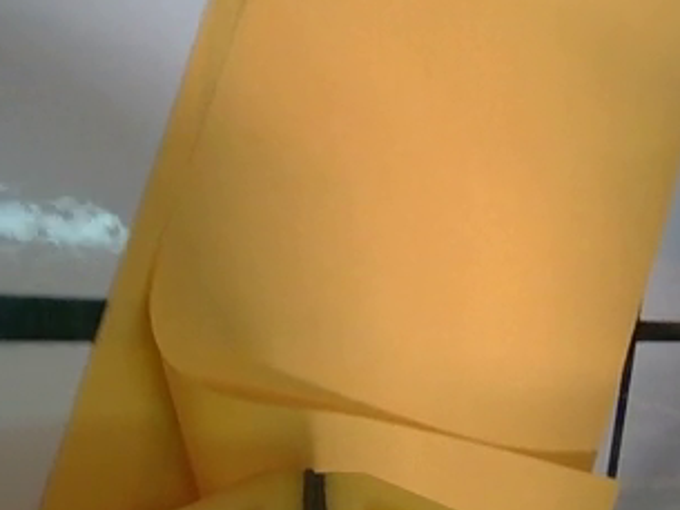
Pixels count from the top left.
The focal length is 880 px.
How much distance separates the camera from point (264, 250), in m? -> Roughly 0.091 m from the viewpoint.
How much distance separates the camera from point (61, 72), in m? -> Roughly 0.072 m from the viewpoint.
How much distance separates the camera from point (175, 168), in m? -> Roughly 0.082 m from the viewpoint.
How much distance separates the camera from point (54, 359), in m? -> Roughly 0.076 m from the viewpoint.
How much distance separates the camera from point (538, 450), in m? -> Roughly 0.138 m from the viewpoint.
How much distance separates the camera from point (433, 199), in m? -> Roughly 0.110 m from the viewpoint.
